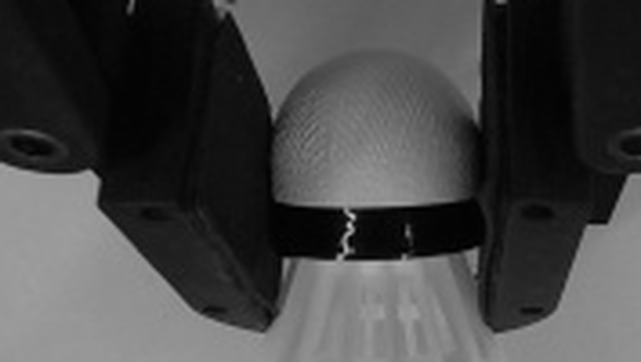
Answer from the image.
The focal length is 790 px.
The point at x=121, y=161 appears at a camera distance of 3.1 inches.
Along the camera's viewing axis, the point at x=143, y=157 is 3.1 inches out.
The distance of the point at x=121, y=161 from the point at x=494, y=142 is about 1.4 inches.
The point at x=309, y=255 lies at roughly 3.5 inches from the camera.
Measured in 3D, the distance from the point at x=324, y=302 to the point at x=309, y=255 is 0.2 inches.
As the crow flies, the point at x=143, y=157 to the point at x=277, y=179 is 0.8 inches.
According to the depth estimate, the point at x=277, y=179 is 3.7 inches from the camera.
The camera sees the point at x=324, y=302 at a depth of 3.5 inches.
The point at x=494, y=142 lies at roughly 3.1 inches from the camera.
